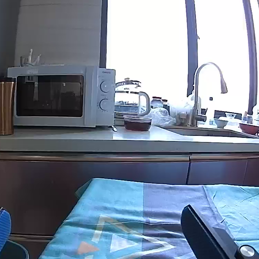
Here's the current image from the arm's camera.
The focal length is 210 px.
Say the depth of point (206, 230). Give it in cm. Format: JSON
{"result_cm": 8.5}
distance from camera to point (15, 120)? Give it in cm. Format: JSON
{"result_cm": 76.1}
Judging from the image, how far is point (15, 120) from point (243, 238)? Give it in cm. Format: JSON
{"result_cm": 83.9}
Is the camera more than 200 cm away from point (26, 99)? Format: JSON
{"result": false}
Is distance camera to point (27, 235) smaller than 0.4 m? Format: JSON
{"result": false}
